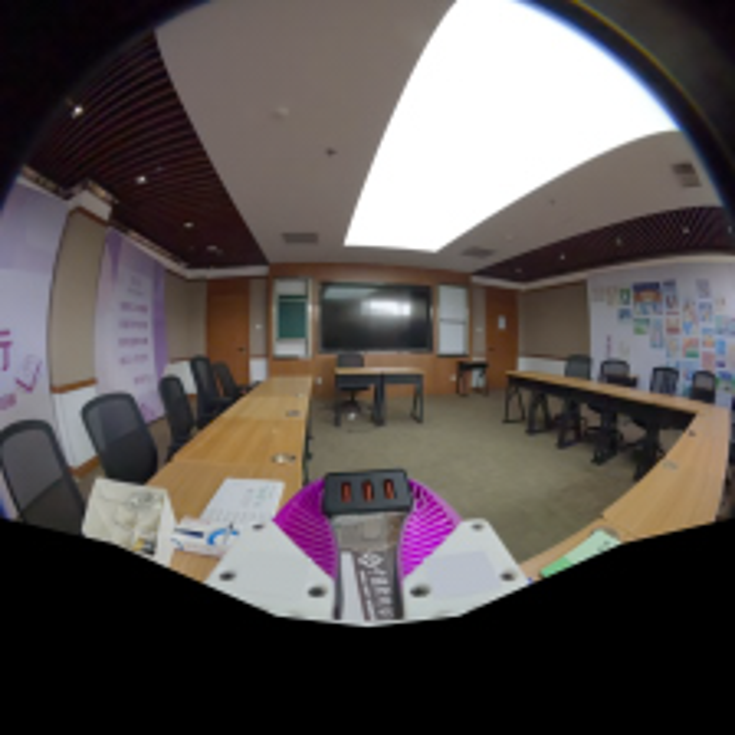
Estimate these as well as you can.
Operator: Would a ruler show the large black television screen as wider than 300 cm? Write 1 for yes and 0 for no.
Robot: 0
